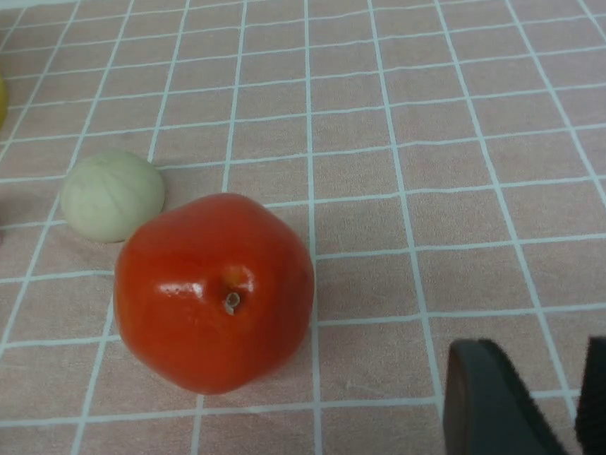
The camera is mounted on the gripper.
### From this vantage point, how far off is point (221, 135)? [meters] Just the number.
0.395

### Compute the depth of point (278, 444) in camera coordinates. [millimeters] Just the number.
252

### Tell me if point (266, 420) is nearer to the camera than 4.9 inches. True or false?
False.

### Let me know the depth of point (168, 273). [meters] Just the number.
0.227

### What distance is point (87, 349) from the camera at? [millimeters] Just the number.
294

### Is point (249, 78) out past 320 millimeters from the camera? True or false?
True.

